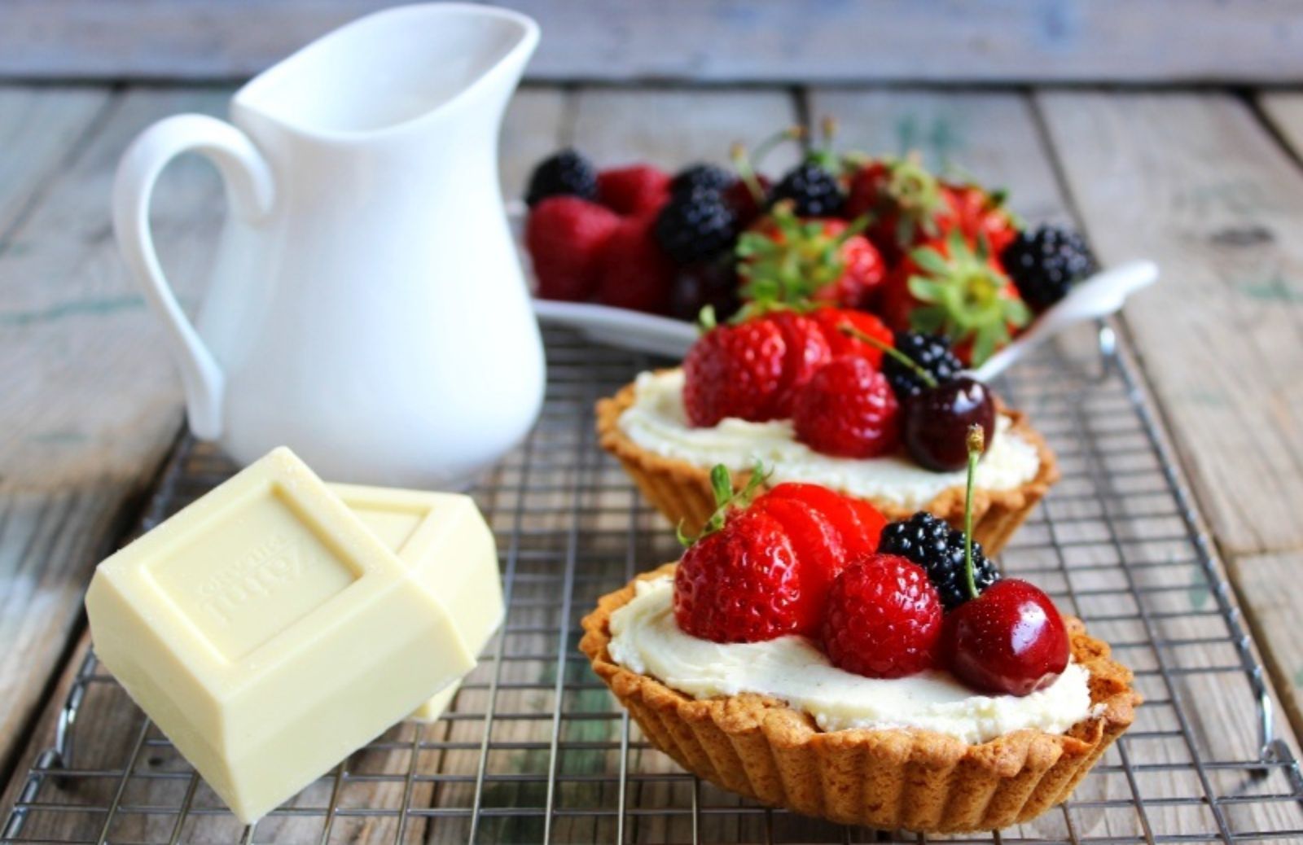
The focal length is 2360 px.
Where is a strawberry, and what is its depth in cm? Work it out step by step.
Location: (955, 295)
Endpoints: (894, 271), (1026, 325)
Size in the image = sqrt((1026 - 894)^2 + (325 - 271)^2) = 143 px
Actual size ≈ 3.4 cm
Depth = focal length * actual size / size in the image = 2360 * 3.4 / 143 = 56.1 cm
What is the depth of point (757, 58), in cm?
82.4
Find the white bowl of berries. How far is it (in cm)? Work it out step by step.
Location: (805, 250)
Endpoints: (523, 234), (1153, 276)
Size in the image = sqrt((1153 - 523)^2 + (276 - 234)^2) = 631 px
Actual size ≈ 15.9 cm
Depth = focal length * actual size / size in the image = 2360 * 15.9 / 631 = 59.5 cm
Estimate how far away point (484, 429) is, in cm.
53.7
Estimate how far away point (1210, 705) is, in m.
0.484
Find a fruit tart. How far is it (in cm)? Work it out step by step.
Location: (857, 671)
Endpoints: (592, 612), (1124, 729)
Size in the image = sqrt((1124 - 592)^2 + (729 - 612)^2) = 545 px
Actual size ≈ 10.0 cm
Depth = focal length * actual size / size in the image = 2360 * 10.0 / 545 = 43.3 cm
